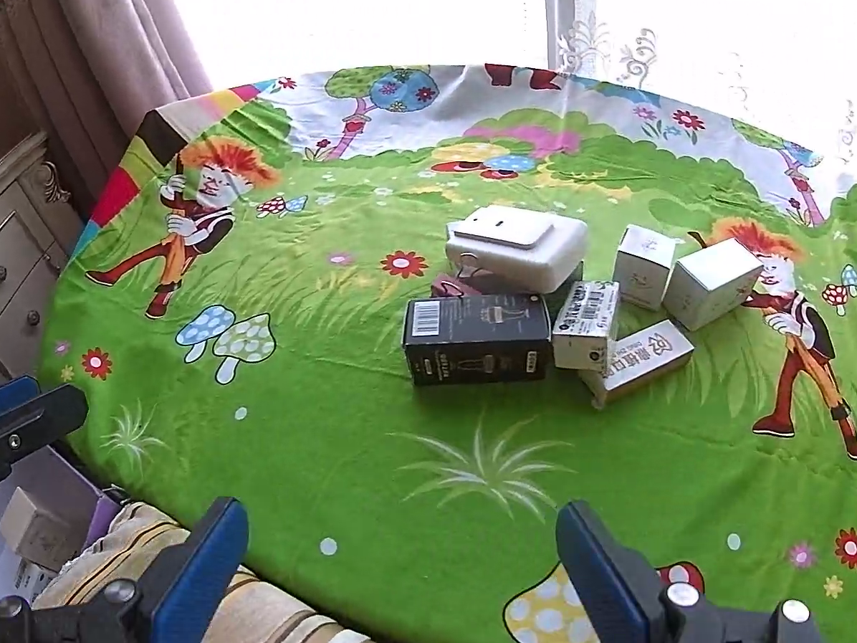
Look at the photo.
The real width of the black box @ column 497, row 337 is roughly 0.05 m.
